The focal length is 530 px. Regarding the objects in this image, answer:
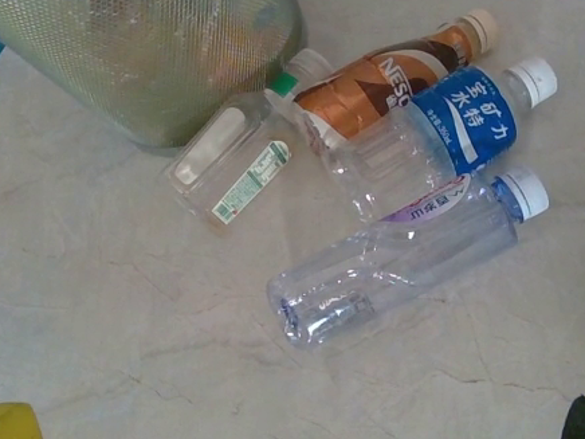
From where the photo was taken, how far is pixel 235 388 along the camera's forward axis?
37.3cm

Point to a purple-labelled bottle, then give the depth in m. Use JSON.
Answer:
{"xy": [400, 267], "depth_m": 0.330}

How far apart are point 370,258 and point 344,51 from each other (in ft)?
0.714

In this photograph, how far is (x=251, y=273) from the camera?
40.9cm

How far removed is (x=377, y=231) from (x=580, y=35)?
0.227 metres

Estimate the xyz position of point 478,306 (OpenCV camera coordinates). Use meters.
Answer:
(0.120, 0.056, 0.338)

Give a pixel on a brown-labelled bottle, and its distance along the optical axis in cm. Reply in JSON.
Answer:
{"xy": [388, 79], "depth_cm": 37.4}

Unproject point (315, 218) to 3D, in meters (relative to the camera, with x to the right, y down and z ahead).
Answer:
(0.018, -0.001, 0.410)

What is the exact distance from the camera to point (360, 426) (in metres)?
0.332

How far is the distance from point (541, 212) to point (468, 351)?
0.105 meters

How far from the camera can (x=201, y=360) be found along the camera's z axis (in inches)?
15.42

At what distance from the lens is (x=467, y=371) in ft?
1.062

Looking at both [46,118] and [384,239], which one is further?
[46,118]

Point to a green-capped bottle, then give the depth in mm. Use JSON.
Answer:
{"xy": [230, 167], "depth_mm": 436}

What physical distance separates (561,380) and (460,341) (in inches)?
2.37

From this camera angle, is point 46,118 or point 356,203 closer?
point 356,203

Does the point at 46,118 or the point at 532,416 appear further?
the point at 46,118

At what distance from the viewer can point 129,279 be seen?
44.9 centimetres

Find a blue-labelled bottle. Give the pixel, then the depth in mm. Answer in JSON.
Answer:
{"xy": [462, 126], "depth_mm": 334}

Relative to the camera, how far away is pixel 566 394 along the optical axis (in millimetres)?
299

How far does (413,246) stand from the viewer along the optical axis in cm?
32.4
